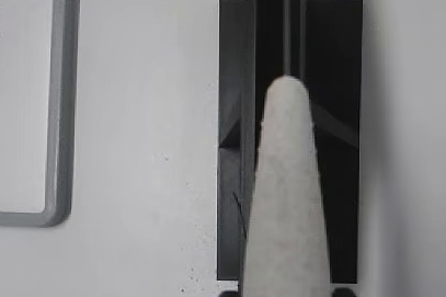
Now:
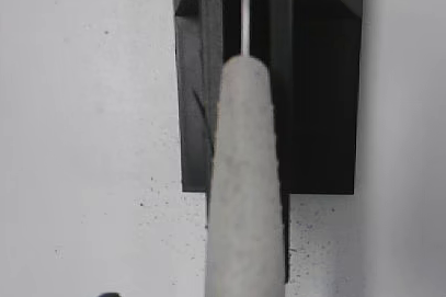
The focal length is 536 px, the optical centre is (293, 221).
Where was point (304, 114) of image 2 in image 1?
hidden
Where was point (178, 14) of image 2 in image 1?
[221, 146]
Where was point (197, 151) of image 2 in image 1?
[230, 248]
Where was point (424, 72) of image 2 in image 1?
[408, 189]
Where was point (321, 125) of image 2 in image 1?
[328, 228]
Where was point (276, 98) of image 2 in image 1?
moved
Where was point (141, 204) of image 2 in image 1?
[182, 290]
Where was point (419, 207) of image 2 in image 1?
[409, 296]
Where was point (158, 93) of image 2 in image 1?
[202, 203]
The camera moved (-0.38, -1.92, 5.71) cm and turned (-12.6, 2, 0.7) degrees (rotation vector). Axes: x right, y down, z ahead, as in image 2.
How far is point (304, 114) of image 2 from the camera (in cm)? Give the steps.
In image 1: hidden, so can't triangulate
Depth by eye: about 23.5 cm
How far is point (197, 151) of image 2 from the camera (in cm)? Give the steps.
In image 1: (230, 248)
Lens distortion: small
Corrected for the turn = (230, 248) rotated by (12.6, -2, -0.7) degrees = (210, 130)
Disparity in y = 130 - 151 = -21 px
Pixels from centre = 130 - 221 = -91 px
Depth = (focal length * move down - pixels from centre * move ahead) / disparity = (536 * (-1.92) - (-91) * 5.71) / (-21) = (-1029.12 - (-519.61)) / (-21) = -509.51 / (-21) = 24.3 cm
